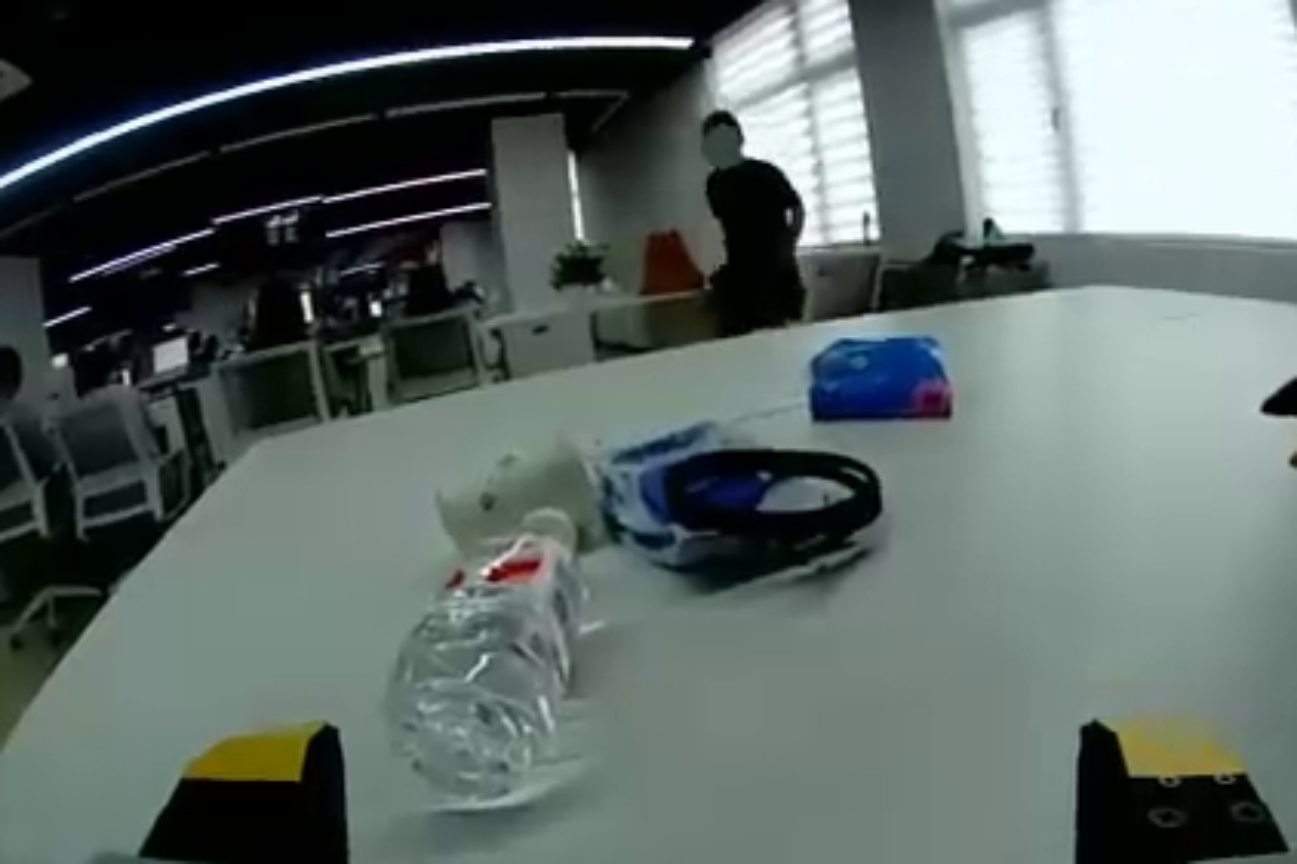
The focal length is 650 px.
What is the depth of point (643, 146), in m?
5.65
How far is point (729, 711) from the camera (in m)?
0.23
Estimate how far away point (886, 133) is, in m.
3.08
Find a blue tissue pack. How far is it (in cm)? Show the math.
Pixel: (865, 373)
Edges: (811, 382), (947, 375)
Span in pixels = √((947 - 811)² + (382 - 375)²) = 136 px
Real span ≈ 13.1 cm
Depth = focal length · real span / span in pixels = 650 · 13.1 / 136 = 62.6 cm
